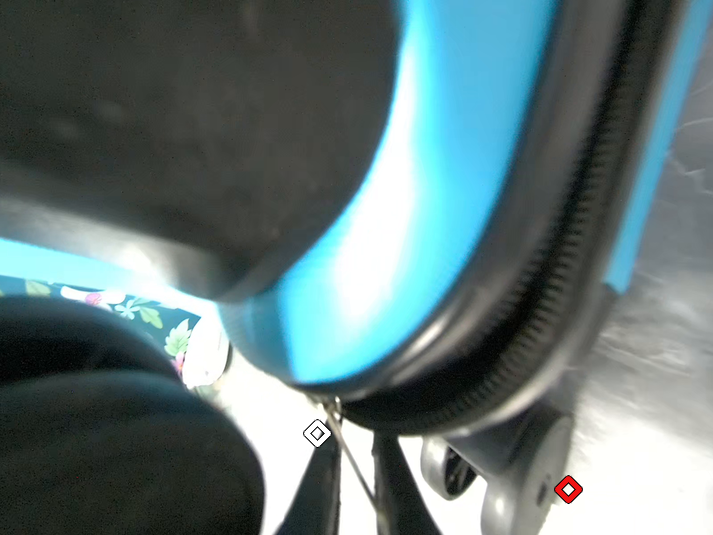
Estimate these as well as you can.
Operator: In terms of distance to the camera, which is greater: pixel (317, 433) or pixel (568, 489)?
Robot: Pixel (317, 433).
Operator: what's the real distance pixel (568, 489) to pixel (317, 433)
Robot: 20.0 centimetres.
